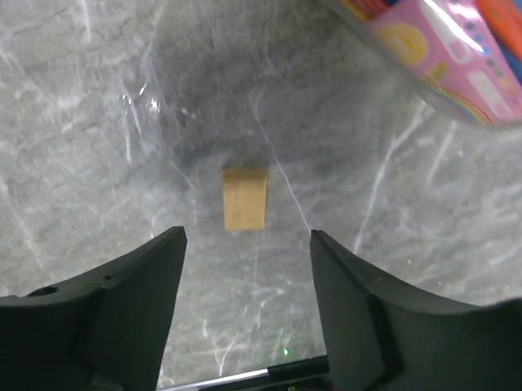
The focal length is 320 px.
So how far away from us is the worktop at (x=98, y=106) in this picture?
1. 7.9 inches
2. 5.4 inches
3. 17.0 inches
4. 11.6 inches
2.
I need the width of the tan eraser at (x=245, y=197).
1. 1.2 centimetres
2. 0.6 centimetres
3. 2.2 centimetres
3.
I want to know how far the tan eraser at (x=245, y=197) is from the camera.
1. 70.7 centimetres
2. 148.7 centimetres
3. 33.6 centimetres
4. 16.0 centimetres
4.
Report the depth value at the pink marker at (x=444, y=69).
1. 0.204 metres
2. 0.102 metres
2.
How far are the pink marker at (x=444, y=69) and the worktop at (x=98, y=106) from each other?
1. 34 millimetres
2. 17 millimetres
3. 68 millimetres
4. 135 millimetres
4.
